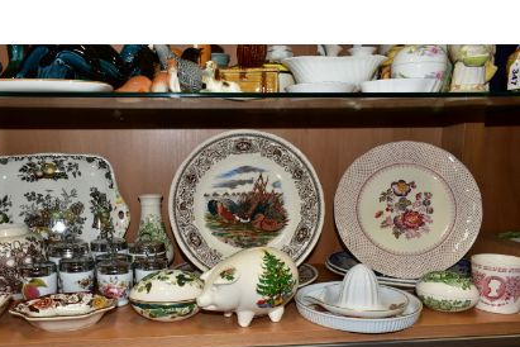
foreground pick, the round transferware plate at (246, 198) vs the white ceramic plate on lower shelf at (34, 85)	The white ceramic plate on lower shelf.
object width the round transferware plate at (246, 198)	0.3 m.
